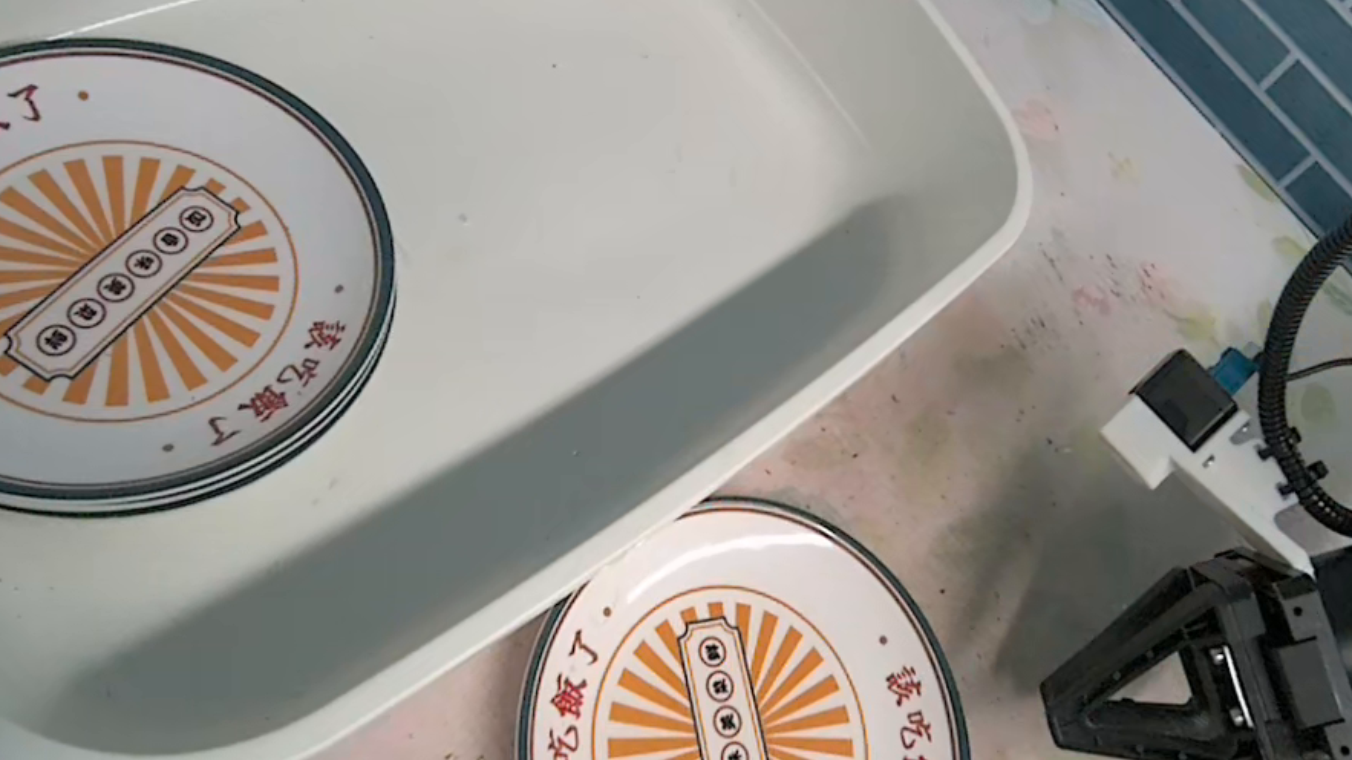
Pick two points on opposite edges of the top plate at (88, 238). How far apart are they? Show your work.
Real size: about 17.1 cm
Edge pixels: (86, 42), (86, 512)
Size in pixels = 512 - 42 = 470 px
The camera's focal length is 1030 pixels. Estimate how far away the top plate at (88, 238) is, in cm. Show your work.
Depth = focal length * real size / size in pixels = 1030 * 17.1 / 470 = 37.5 cm
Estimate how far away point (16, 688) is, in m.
0.31
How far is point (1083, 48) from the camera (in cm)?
73.4
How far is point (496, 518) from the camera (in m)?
0.40
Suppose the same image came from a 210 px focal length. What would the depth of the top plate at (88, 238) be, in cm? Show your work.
Depth = focal length * real size / size in pixels = 210 * 17.1 / 470 = 7.6 cm
